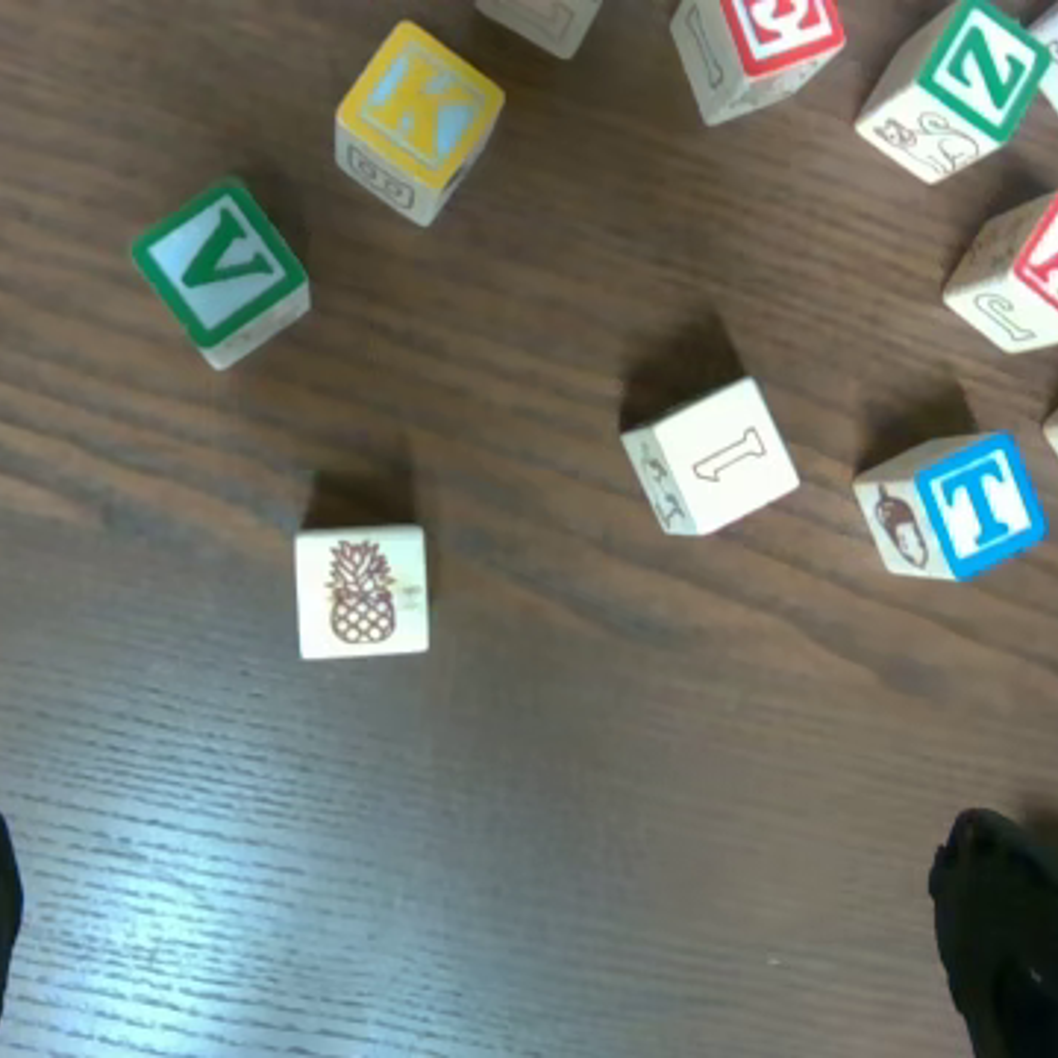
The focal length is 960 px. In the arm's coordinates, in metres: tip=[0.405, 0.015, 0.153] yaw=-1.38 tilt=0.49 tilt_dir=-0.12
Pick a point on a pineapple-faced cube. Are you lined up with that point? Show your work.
Pineapple-faced cube: at (365, 592)
Where the gripper would land: (364, 664)
Offset right in the image ≈ -0.002 m
Offset up in the image ≈ 0.021 m
Image right, in the arm's axes = (cos(yaw), sin(yaw)) = (cos(-1.38), sin(-1.38)) = (0.190, -0.982)
Image up, in the arm's axes = (-sin(yaw), cos(yaw)) = (0.982, 0.190)
Move = offset right × image right + offset up × image up = -0.002 × (0.190, -0.982) + 0.021 × (0.982, 0.190) = (0.020, 0.006) m
New position = tip + move = (0.405, 0.015) + (0.020, 0.006) = (0.425, 0.021) m
Distance to move = √(0.020² + 0.006²) = 0.021 m
Lined up (within 0.02 m)? 0.021 ≥ 0.02, so no
